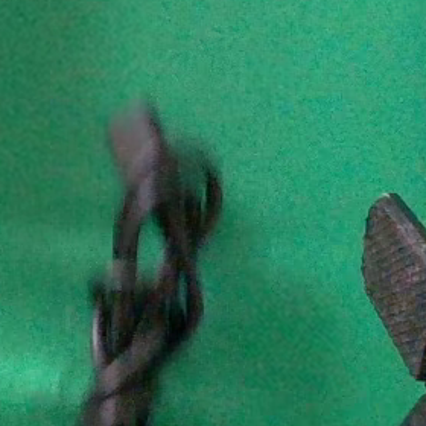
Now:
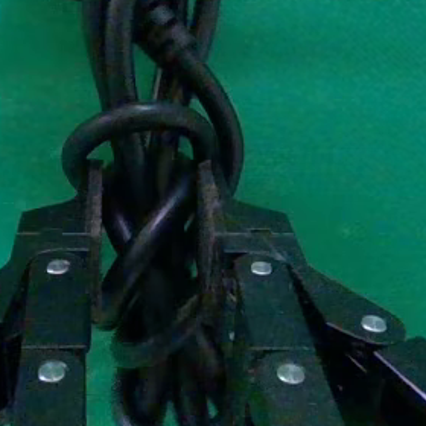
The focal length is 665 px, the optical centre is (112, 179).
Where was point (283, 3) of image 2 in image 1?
[248, 200]
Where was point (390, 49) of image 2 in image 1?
[320, 236]
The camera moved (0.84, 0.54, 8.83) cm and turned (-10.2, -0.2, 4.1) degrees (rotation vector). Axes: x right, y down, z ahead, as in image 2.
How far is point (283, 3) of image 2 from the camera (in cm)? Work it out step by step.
In image 1: (248, 200)
Lens distortion: small
With the camera's turn undone = (248, 200) rotated by (10.2, 0.2, -4.1) degrees = (249, 71)
Parallax in y = 71 - 3 = 68 px
Pixels from centre = 71 - 179 = -108 px
Depth = (focal length * move down - pixels from centre * move ahead) / parallax = (665 * 0.54 - (-108) * 8.83) / 68 = (359.1 - (-953.64)) / 68 = 1312.74 / 68 = 19.3 cm
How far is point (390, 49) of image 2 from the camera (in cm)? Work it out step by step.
In image 1: (320, 236)
Lens distortion: small
With the camera's turn undone = (320, 236) rotated by (10.2, 0.2, -4.1) degrees = (322, 102)
Parallax in x = 322 - 390 = -68 px
Pixels from centre = 322 - 112 = 210 px
Depth = (focal length * move right - pixels from centre * move ahead) / parallax = (665 * 0.84 - 210 * 8.83) / (-68) = (558.6 - 1854.3) / (-68) = -1295.7 / (-68) = 19.1 cm
